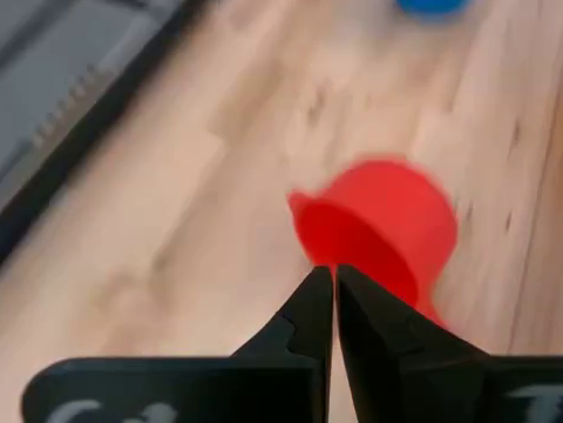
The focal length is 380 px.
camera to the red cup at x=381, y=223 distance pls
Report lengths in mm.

177

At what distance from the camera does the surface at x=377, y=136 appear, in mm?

294

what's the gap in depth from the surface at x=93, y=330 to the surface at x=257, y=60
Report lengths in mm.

91

